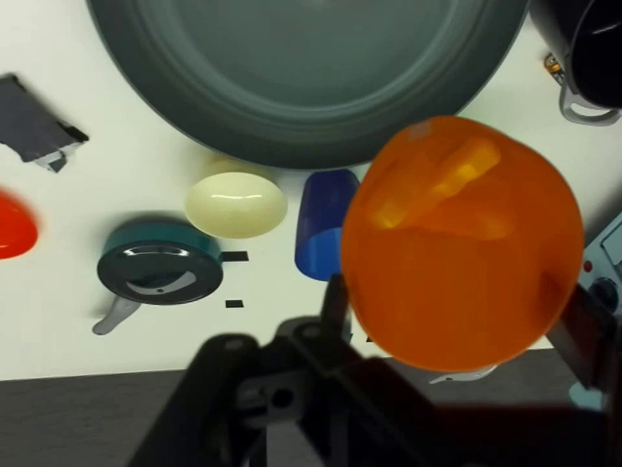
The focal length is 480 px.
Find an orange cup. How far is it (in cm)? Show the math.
Location: (457, 279)
Edges: (400, 360), (518, 142)
Size in the image = sqrt((518 - 400)^2 + (360 - 142)^2) = 248 px
Actual size ≈ 7.9 cm
Distance = focal length * actual size / size in the image = 480 * 7.9 / 248 = 15.3 cm
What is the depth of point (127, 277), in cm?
44.7
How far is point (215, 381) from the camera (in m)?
0.101
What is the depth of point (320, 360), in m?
0.107
